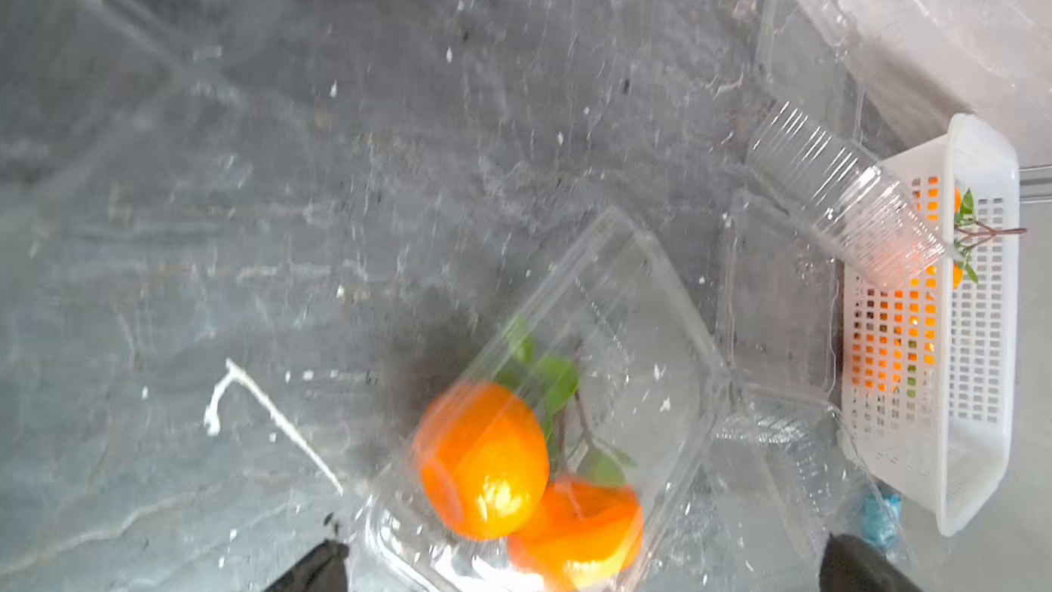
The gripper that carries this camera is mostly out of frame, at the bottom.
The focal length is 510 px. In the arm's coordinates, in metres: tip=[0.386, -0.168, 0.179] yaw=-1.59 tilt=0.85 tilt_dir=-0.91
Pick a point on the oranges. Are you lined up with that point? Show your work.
Oranges: at (479, 457)
Where the gripper would land if lowered straight down: (341, 421)
Offset right in the picture: about 0.036 m
Offset up in the picture: about -0.009 m
Picture right, in the arm's axes = (cos(yaw), sin(yaw)) = (cos(-1.59), sin(-1.59)) = (-0.019, -1.000)
Picture up, in the arm's axes = (-sin(yaw), cos(yaw)) = (1.000, -0.019)
Move = offset right * picture right + offset up * picture up = 0.036 * (-0.019, -1.000) + (-0.009) * (1.000, -0.019) = (-0.010, -0.036) m
Goal = tip + move = (0.386, -0.168) + (-0.010, -0.036) = (0.376, -0.204) m
Distance to move = sqrt((-0.010)^2 + (-0.036)^2) = 0.037 m
Lined up (within 0.02 m)? 0.037 >= 0.02, so no
